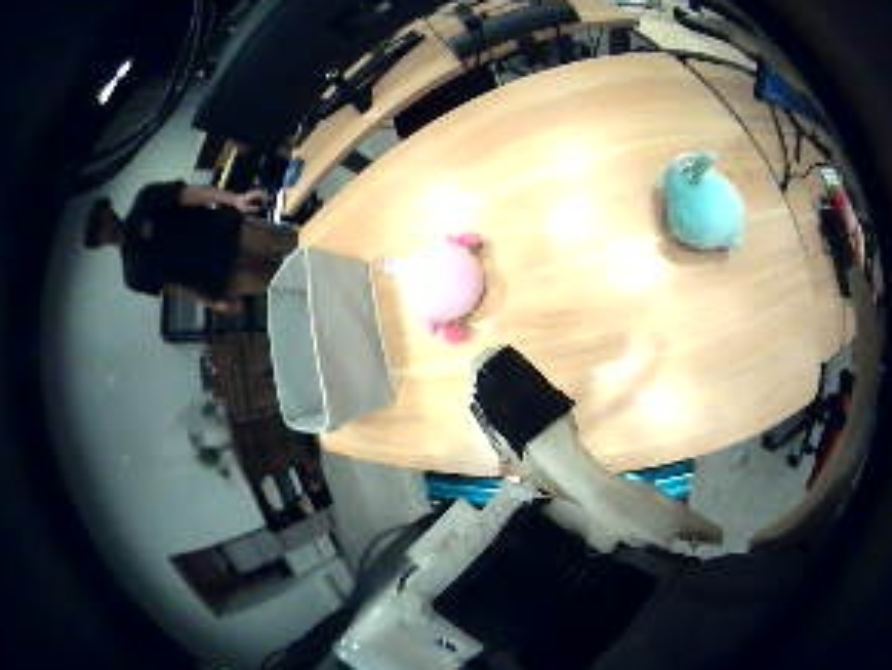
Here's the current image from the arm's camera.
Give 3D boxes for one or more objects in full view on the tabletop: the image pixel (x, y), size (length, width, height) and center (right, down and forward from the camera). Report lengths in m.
- pink plush toy: [441, 284]; [0.139, 0.118, 0.095]; [0.016, -0.072, 0.337] m

